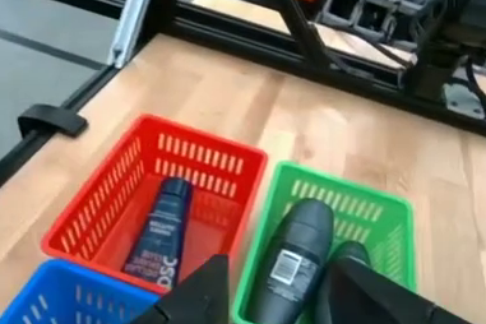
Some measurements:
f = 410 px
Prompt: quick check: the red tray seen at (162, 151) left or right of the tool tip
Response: left

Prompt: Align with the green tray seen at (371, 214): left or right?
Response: right

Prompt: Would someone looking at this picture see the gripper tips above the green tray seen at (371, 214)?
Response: no

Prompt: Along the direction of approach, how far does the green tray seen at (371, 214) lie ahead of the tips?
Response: roughly 8.6 in

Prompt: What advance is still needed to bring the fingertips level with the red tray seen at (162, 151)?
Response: roughly 10.0 in

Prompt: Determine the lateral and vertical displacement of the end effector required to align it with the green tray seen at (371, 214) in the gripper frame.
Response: right by 3.9 in, then down by 3.0 in

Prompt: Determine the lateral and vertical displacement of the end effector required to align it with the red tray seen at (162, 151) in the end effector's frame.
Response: left by 3.0 in, then down by 1.2 in

